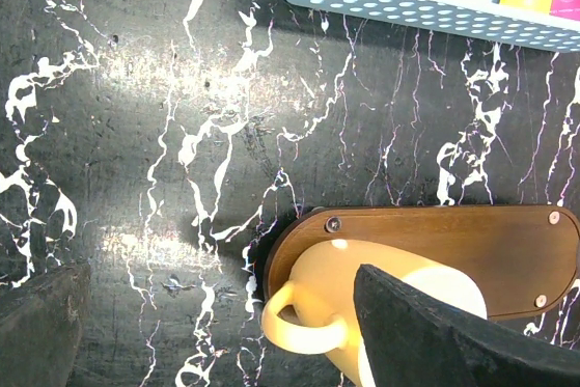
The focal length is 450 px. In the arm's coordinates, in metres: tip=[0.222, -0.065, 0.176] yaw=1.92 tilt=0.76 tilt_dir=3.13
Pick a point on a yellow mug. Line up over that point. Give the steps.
Yellow mug: at (316, 292)
Where the gripper would land: (146, 204)
Error right in the picture: about 0.084 m
Error up in the picture: about -0.042 m
Picture right, in the arm's axes = (cos(yaw), sin(yaw)) = (cos(1.92), sin(1.92)) = (-0.342, 0.940)
Picture up, in the arm's axes = (-sin(yaw), cos(yaw)) = (-0.940, -0.342)
Move = error right * picture right + error up * picture up = 0.084 * (-0.342, 0.940) + (-0.042) * (-0.940, -0.342) = (0.011, 0.093) m
New position = tip + move = (0.222, -0.065) + (0.011, 0.093) = (0.233, 0.028) m
Length of the move = sqrt(0.011^2 + 0.093^2) = 0.094 m
Lined up before moving (within 0.02 m)? 0.094 >= 0.02, so no
